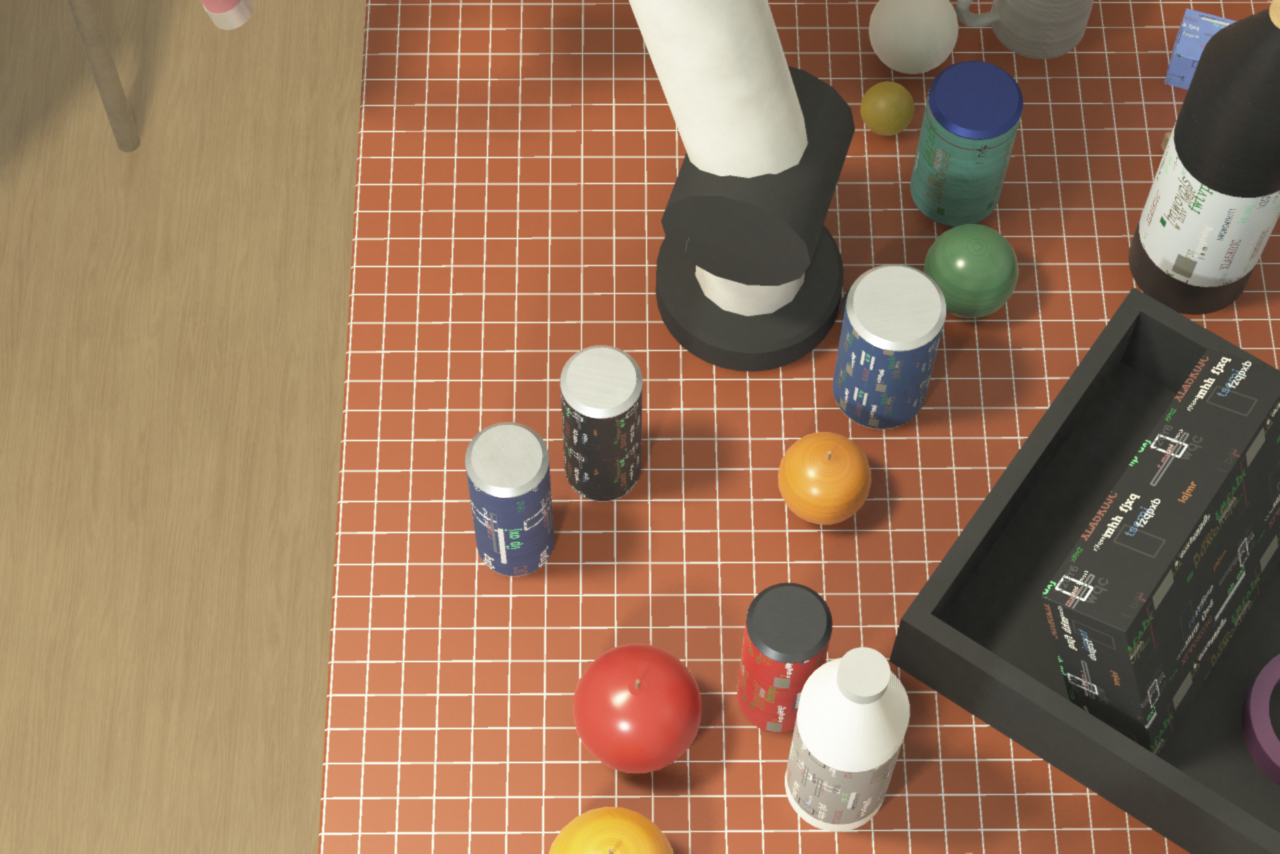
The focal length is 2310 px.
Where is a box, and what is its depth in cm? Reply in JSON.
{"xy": [1173, 553], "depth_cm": 139.5}
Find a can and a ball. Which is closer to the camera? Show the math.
Can: at (511, 498), depth ≈ 145.3 cm
Ball: at (887, 108), depth ≈ 170.0 cm
Depths: 145.3 < 170.0
Answer: can
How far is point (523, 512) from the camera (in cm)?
147.5
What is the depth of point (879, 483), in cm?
160.1
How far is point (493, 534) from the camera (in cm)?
150.7
